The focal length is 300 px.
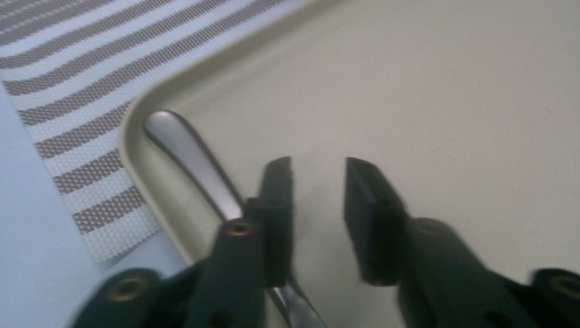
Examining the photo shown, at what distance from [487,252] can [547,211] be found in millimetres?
39

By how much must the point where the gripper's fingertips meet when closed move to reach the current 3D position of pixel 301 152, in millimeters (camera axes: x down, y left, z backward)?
(-13, 4, -31)

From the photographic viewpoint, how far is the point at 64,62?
0.166m

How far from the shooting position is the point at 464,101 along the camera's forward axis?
0.161 meters

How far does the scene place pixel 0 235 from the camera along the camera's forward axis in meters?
0.126

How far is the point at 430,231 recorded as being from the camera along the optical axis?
71 millimetres

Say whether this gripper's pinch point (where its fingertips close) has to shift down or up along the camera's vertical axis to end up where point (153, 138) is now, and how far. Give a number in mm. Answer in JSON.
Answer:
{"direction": "up", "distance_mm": 20}

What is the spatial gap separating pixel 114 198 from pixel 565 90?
0.246m

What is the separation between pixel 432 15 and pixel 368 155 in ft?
0.369

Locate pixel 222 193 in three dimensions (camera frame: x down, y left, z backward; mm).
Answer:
(13, 30, -133)

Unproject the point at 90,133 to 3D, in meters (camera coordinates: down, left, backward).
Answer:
(-0.016, 0.100, -0.147)

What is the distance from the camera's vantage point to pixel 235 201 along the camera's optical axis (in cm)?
12.7

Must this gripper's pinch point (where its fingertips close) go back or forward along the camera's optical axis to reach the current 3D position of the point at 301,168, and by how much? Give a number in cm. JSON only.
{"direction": "forward", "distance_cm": 2.8}

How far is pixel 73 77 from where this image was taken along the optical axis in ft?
0.530

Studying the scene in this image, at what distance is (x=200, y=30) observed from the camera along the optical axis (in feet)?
0.588

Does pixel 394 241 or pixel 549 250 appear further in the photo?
pixel 549 250

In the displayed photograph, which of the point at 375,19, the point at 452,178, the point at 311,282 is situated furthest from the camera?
the point at 375,19

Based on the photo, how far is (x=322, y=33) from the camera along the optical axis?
177mm

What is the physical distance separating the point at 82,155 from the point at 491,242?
194 millimetres

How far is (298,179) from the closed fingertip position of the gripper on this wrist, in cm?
2.7

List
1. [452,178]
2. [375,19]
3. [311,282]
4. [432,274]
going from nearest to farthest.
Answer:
1. [432,274]
2. [311,282]
3. [452,178]
4. [375,19]

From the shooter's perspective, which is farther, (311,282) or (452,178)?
(452,178)

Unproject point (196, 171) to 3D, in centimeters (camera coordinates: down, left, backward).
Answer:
(0.3, 4.4, -13.8)

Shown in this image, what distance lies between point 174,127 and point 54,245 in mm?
71

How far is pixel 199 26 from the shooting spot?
181 millimetres

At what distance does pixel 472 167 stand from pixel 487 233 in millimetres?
32

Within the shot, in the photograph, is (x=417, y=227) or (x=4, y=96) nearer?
(x=417, y=227)
